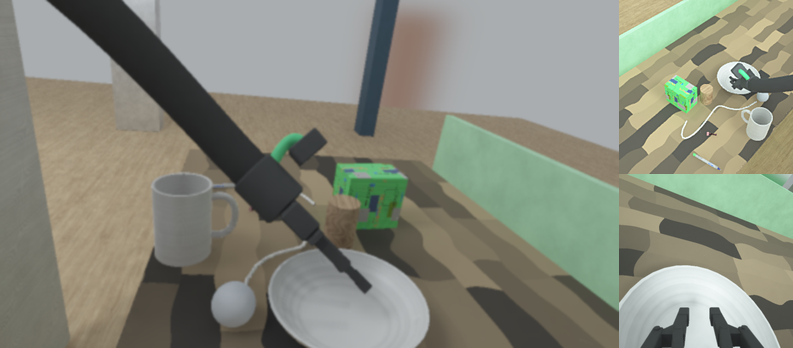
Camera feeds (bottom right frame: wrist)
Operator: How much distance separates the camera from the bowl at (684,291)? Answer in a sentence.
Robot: The range from the camera to the bowl at (684,291) is 19.2 centimetres.
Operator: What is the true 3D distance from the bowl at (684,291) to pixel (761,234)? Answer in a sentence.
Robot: Measured in 3D, the distance from the bowl at (684,291) to pixel (761,234) is 40.8 centimetres.
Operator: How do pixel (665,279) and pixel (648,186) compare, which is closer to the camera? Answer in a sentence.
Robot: Between pixel (665,279) and pixel (648,186), the one that comes first in depth is pixel (665,279).
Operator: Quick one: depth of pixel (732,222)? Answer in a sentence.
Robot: The z-distance from the camera to pixel (732,222) is 46.6 centimetres.
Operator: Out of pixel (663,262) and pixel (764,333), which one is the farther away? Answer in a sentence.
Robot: Given pixel (663,262) and pixel (764,333), the farther one from the lens is pixel (663,262).
